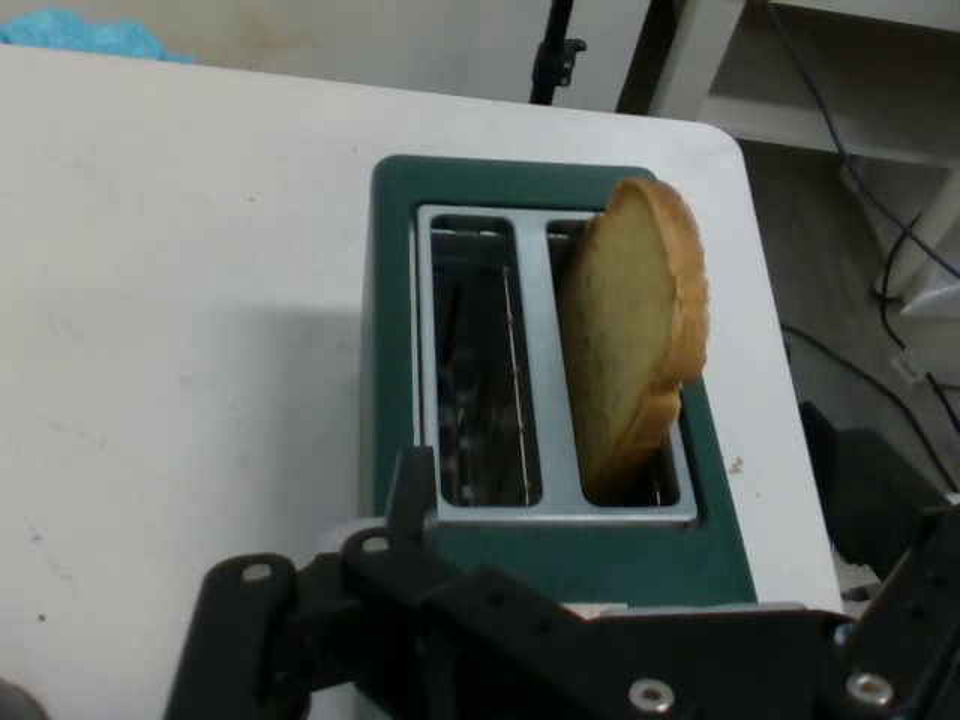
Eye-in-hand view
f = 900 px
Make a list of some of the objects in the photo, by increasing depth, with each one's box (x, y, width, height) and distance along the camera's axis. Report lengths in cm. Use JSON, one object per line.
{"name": "bread slice", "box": [558, 178, 150, 324], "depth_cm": 34.4}
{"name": "green toaster", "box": [362, 156, 394, 452], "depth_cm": 45.1}
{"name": "black metal stand", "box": [530, 0, 56, 105], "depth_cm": 79.9}
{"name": "blue cloth", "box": [0, 9, 194, 54], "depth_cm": 95.1}
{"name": "white shelf", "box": [698, 9, 262, 156], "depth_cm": 142.8}

